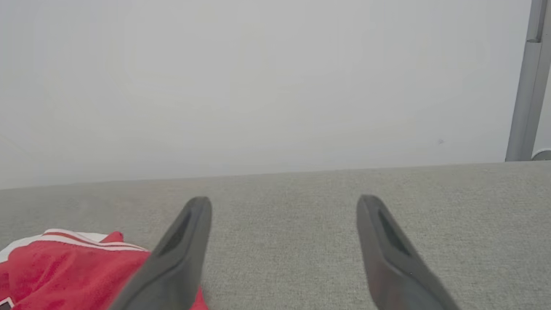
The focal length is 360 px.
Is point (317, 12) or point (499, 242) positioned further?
point (317, 12)

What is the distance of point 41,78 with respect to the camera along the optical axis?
0.634 meters

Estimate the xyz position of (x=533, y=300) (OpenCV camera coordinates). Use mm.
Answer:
(174, 98, 243)

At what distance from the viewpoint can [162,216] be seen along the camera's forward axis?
401 millimetres

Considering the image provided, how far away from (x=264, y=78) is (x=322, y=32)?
0.115m

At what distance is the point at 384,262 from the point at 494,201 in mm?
323

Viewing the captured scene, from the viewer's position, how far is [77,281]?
0.231 metres

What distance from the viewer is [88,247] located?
25.8 cm

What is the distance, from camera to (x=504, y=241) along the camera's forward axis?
29.6 cm

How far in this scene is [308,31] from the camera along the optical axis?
21.35 inches

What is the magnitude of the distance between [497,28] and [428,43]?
0.094m

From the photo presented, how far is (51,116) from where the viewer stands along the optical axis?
0.669 m

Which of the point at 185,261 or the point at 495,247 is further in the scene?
the point at 495,247

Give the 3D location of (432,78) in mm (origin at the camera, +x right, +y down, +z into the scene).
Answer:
(241, -117, 550)

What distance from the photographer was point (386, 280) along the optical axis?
0.273ft

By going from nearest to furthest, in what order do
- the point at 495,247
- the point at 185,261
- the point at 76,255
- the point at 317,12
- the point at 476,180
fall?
the point at 185,261
the point at 76,255
the point at 495,247
the point at 476,180
the point at 317,12

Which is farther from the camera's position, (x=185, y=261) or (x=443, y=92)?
(x=443, y=92)

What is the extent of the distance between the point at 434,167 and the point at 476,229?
12.0 cm

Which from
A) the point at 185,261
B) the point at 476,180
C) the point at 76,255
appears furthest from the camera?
the point at 476,180

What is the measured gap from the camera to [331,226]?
0.341 meters

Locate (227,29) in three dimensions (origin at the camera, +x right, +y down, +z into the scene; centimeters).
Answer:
(-7.5, -19.4, 55.6)

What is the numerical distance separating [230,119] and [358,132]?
218 millimetres

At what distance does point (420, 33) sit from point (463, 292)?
39.1cm
